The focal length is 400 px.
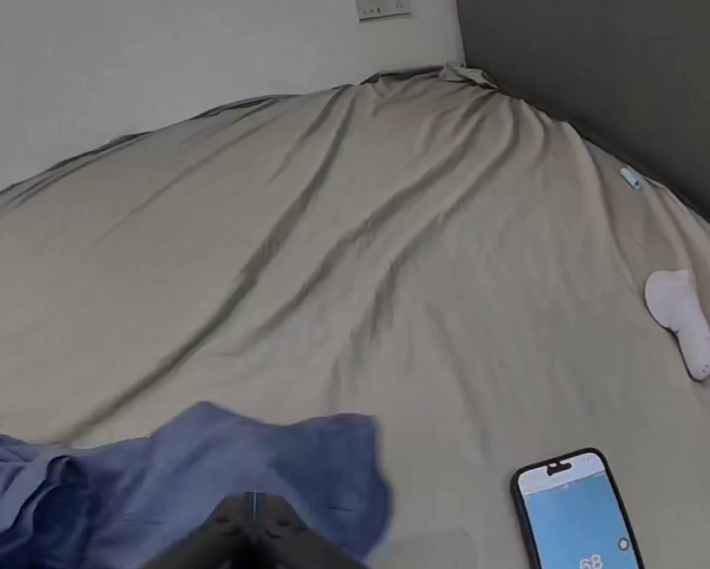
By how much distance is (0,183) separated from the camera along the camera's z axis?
1.17 m

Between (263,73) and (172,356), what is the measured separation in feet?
3.74

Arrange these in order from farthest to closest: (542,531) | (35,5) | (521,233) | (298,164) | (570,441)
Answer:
(35,5)
(298,164)
(521,233)
(570,441)
(542,531)

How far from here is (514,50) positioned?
3.035 feet

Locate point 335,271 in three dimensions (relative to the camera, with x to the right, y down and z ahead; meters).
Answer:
(-0.022, -0.015, 0.473)

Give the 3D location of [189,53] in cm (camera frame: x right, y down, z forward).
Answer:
(-48.6, -77.0, 111.7)

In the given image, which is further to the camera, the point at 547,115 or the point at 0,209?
the point at 0,209

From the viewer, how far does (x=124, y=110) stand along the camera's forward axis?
45.99 inches

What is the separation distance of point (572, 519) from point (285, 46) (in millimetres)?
1369

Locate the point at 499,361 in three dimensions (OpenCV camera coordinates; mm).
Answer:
(133, 65, 354)

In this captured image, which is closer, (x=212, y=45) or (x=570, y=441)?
(x=570, y=441)

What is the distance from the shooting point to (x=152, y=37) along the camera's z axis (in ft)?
3.45

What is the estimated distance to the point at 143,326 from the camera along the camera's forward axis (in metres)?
0.43

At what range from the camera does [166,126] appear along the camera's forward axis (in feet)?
4.05

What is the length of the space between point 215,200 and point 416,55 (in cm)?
97.9

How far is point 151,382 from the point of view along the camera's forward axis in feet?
1.19

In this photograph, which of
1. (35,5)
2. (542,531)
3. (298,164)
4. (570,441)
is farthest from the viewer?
(35,5)

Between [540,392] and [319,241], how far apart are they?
0.32 meters

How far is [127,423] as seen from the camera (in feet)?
1.06

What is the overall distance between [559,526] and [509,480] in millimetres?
53

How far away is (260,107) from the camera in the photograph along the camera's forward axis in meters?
1.18

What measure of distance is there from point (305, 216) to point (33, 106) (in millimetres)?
1269

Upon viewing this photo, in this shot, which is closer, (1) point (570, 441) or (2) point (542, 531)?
(2) point (542, 531)
